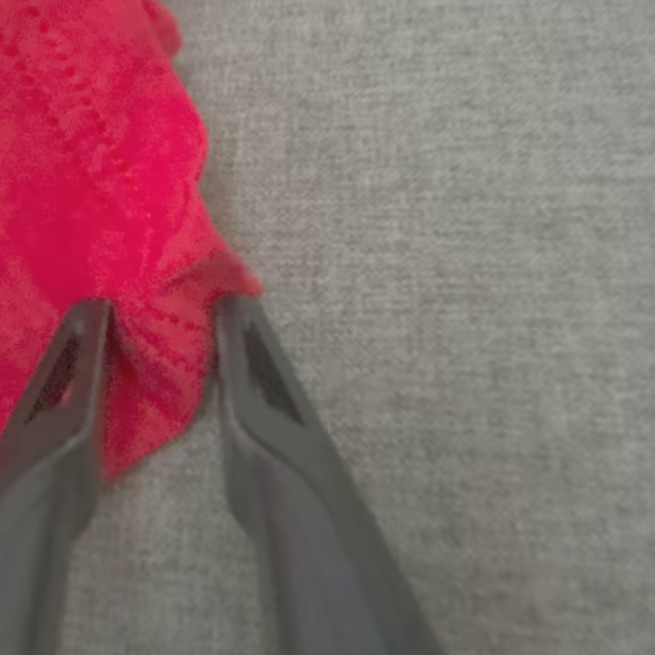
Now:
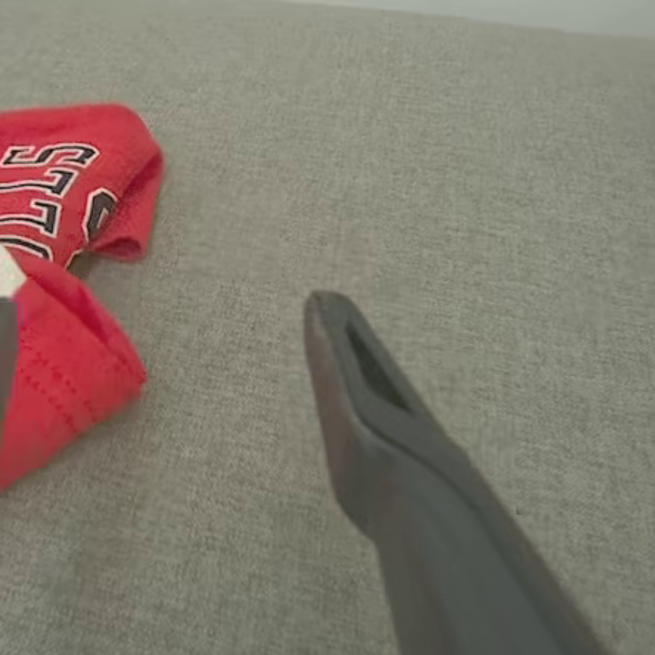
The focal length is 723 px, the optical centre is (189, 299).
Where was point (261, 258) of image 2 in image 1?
out of view
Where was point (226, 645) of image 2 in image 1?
[520, 429]
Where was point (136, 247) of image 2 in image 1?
out of view
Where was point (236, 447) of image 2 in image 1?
[437, 153]
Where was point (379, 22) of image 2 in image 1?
out of view
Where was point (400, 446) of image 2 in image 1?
on the gripper
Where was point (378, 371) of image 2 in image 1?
on the gripper
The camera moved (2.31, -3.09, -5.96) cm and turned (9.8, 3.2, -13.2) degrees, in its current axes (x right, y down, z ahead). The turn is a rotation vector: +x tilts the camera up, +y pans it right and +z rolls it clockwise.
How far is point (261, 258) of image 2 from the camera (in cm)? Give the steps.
In image 1: out of view, so can't triangulate
Estimated depth ≈ 22.0 cm
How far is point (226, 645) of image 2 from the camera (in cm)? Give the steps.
In image 1: (520, 429)
Lens distortion: small
Corrected for the turn = (520, 429) rotated by (-9.8, -3.2, 13.2) degrees = (436, 628)
Shift in x = 436 − 226 = 210 px
Pixels from centre = 436 − 189 = 247 px
Depth = (focal length × move right − pixels from centre × move ahead) ÷ shift = (723 × 2.31 − 247 × (-5.96)) ÷ 210 = (1670.13 − (-1472.12)) ÷ 210 = 3142.25 ÷ 210 = 15.0 cm
